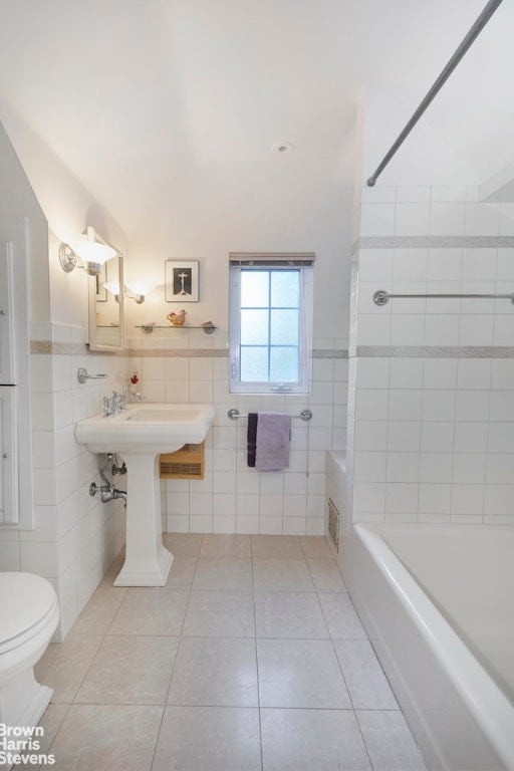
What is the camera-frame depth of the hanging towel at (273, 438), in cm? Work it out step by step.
Edge pixels: (274, 413), (272, 471)
Physical span across the line of sight ≈ 40.1 cm
Span in the image = √((274 − 272)² + (471 − 413)²) = 58 px
Focal length ≈ 340 px
Depth = focal length × physical span ÷ span in the image = 340 × 40.1 ÷ 58 = 235.1 cm
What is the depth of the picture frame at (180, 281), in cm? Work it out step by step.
Edge pixels: (182, 259), (182, 302)
Physical span across the line of sight ≈ 29.5 cm
Span in the image = 302 − 259 = 43 px
Depth = focal length × physical span ÷ span in the image = 340 × 29.5 ÷ 43 = 233.3 cm
